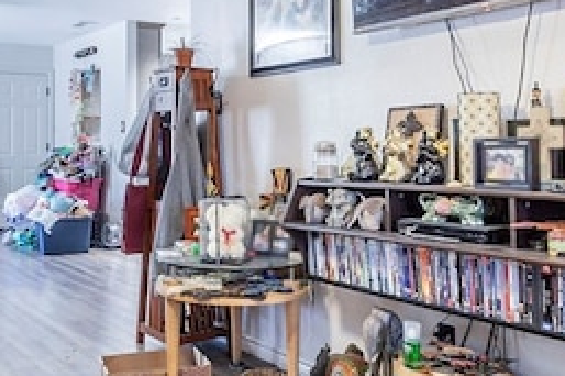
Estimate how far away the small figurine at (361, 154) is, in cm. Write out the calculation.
Opposite edges: (363, 127), (363, 181)
Real size ≈ 22.6 cm
Size in the image = 181 - 127 = 54 px
Focal length ≈ 680 px
Distance from the camera = focal length · real size / size in the image = 680 · 22.6 / 54 = 284.6 cm
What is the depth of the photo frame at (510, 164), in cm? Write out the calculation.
Opposite edges: (473, 164), (539, 164)
Real size ≈ 21.5 cm
Size in the image = 539 - 473 = 66 px
Distance from the camera = focal length · real size / size in the image = 680 · 21.5 / 66 = 221.5 cm
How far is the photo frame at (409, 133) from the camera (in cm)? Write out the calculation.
Opposite edges: (384, 137), (447, 137)
Real size ≈ 25.4 cm
Size in the image = 447 - 384 = 63 px
Distance from the camera = focal length · real size / size in the image = 680 · 25.4 / 63 = 274.2 cm
